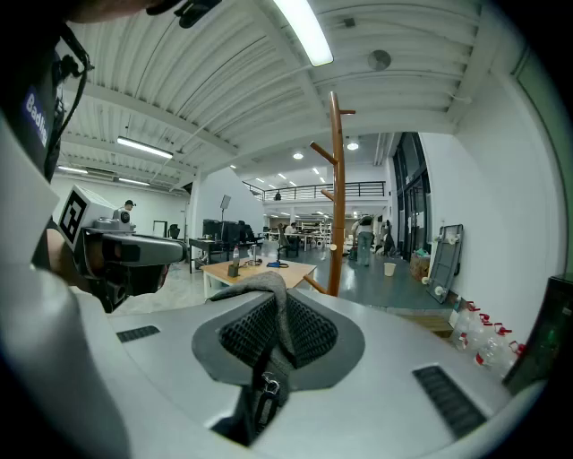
What distance is there between the coat rack @ column 336, row 193 and the spot @ column 281, row 316 in m?
Answer: 0.34 m
Which has the larger distance to the camera, pixel column 214, row 289 or the coat rack @ column 336, row 193?
Answer: pixel column 214, row 289
Estimate depth: the spot @ column 281, row 316. Use m.
Answer: 0.10 m
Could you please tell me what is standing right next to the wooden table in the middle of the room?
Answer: A tall brown wooden stand with pegs is next to the table.
how far between pixel column 400, row 145 and pixel column 225, row 123
Use m.
Answer: 4.86 m
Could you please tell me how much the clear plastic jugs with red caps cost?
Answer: I'm sorry, but the price of the jugs can't be told from the photo.
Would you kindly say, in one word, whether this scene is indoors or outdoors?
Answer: Indoors
